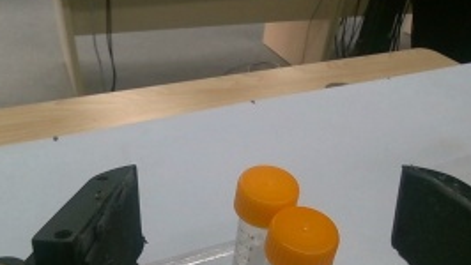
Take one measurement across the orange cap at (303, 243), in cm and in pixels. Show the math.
Real size ~ 2.0 cm
Endpoints: (267, 234), (336, 251)
Size in the image = sqrt((336 - 267)**2 + (251 - 234)**2) = 71 px
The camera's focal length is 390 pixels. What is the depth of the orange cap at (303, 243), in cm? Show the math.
Depth = focal length * real size / size in the image = 390 * 2.0 / 71 = 11.0 cm
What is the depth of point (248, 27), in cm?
255.0
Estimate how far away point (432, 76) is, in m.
0.506
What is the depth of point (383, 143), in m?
0.373
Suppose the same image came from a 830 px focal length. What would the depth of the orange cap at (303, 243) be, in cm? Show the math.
Depth = focal length * real size / size in the image = 830 * 2.0 / 71 = 23.4 cm
